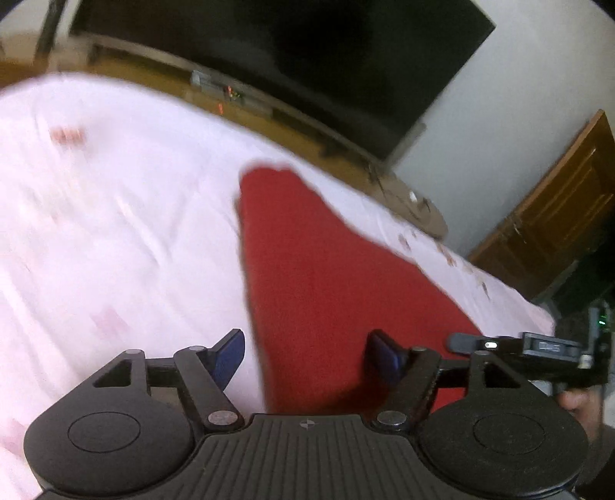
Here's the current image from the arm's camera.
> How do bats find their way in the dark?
Many bats make high-pitched sounds and listen for the echoes.
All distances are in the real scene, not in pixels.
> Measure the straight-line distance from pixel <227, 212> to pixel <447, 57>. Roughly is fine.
85 cm
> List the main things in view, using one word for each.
Fabric, sheet, gripper, hand, screen, wall
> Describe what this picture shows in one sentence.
A black gripper reaches toward a piece of red fabric on a pale patterned sheet, with a second gripper at the right and a large dark screen in the background.
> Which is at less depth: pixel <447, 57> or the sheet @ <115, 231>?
the sheet @ <115, 231>
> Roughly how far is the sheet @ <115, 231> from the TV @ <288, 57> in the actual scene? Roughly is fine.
73 cm
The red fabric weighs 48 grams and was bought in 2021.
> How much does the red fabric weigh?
48 grams
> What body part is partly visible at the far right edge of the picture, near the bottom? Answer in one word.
Hand
